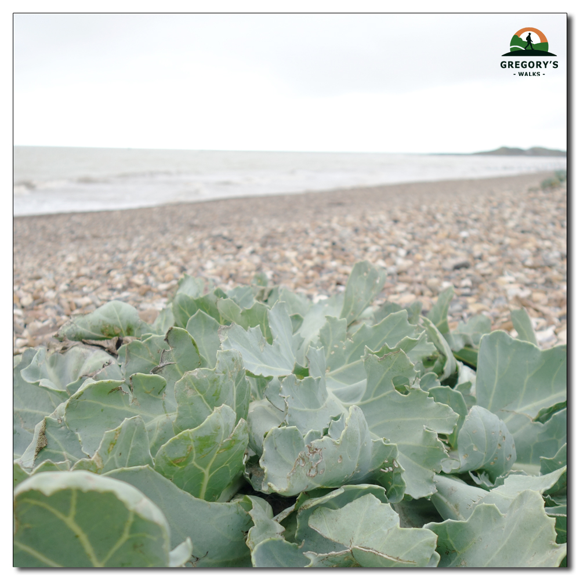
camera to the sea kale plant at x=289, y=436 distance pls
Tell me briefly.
That's 0.782 m.

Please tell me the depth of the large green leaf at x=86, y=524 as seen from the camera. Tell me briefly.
Looks like 0.637 m.

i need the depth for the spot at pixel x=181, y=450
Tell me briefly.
It's 0.742 m away.

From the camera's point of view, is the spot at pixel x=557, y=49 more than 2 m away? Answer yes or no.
no

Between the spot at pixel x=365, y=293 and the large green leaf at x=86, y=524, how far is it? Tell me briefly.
That's roughly 0.625 m.

